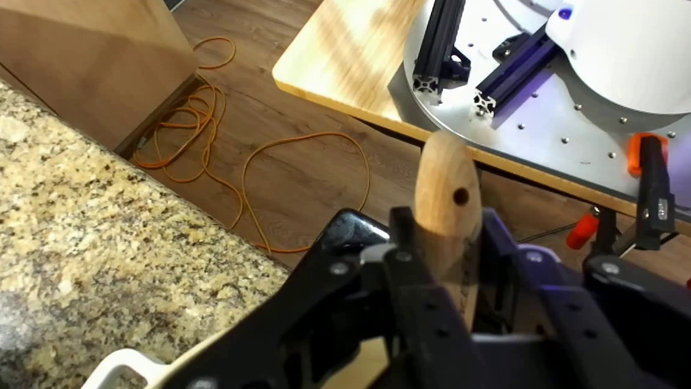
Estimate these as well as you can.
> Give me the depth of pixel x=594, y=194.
Somewhere near 38 centimetres.
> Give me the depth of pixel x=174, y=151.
Somewhere near 161 centimetres.
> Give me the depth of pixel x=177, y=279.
Somewhere near 44 centimetres.
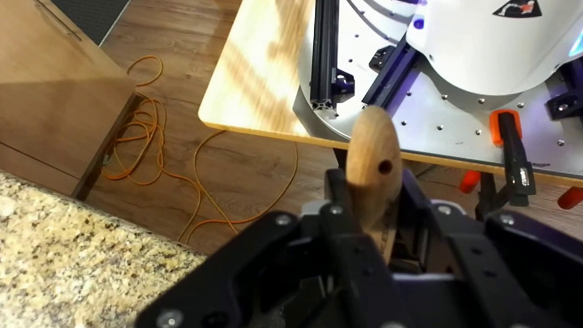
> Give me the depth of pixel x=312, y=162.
Somewhere near 141 centimetres.
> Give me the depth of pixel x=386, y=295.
Somewhere near 8 centimetres.
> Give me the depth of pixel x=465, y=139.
Somewhere near 40 centimetres.
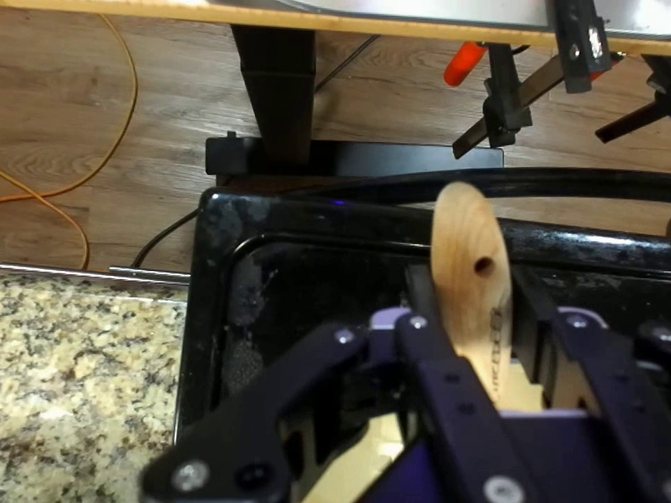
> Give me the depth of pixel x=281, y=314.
Somewhere near 29 centimetres.
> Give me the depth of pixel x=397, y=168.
Somewhere near 112 centimetres.
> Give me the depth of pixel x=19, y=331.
Somewhere near 33 centimetres.
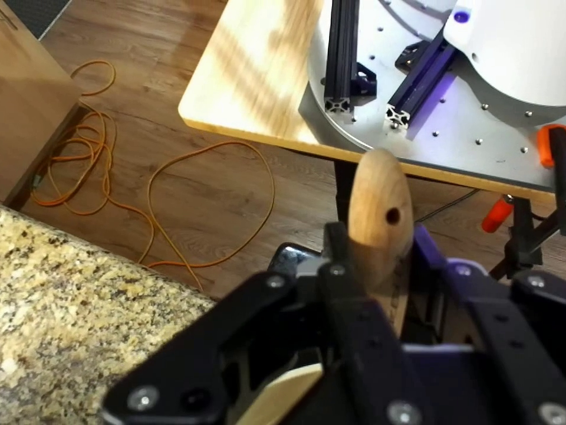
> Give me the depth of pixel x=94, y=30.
Somewhere near 183 centimetres.
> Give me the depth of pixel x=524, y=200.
Somewhere near 45 centimetres.
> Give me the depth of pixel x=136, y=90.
Somewhere near 167 centimetres.
